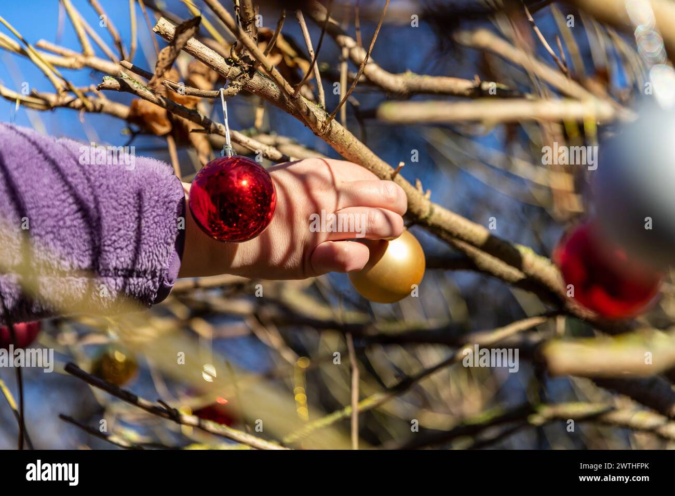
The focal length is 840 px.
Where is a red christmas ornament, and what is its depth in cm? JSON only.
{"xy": [605, 274], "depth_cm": 47.7}
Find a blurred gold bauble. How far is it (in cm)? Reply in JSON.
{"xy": [390, 269], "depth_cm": 49.0}
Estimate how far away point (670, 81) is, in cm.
37.4
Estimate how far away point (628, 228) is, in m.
0.40
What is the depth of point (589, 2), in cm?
33.2
